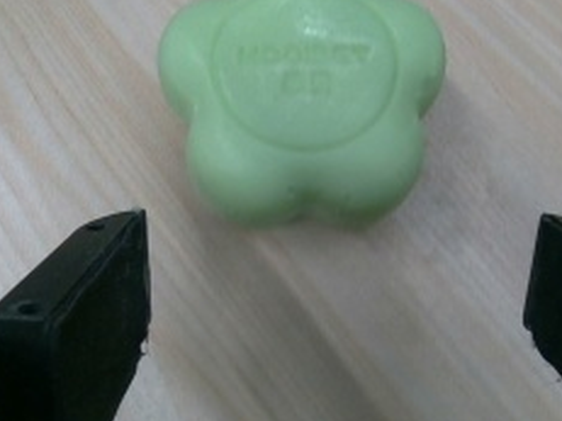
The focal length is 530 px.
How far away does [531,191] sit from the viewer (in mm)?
143

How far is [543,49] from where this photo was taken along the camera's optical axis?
5.85 inches

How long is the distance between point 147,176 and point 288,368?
62 mm

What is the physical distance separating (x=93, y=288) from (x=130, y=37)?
9.8 centimetres

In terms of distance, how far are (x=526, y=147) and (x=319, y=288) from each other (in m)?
0.069

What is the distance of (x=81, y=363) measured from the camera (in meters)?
0.071

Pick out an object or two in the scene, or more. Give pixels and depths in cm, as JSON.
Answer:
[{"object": "soap bar", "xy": [302, 81], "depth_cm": 10.8}]

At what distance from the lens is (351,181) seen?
10.7 cm

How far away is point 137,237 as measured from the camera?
0.089 m

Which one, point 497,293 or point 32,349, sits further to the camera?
point 497,293

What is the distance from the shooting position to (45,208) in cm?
14.0

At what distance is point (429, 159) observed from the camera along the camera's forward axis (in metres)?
0.144

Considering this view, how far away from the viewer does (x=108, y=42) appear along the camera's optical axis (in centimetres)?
14.9

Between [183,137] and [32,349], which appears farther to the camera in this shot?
[183,137]

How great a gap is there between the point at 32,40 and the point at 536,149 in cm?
14.4

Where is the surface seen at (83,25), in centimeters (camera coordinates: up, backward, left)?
(5.3, -15.0, 5.6)

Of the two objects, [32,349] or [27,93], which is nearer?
[32,349]

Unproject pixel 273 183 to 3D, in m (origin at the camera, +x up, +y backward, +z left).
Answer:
(0.005, -0.107, 0.001)
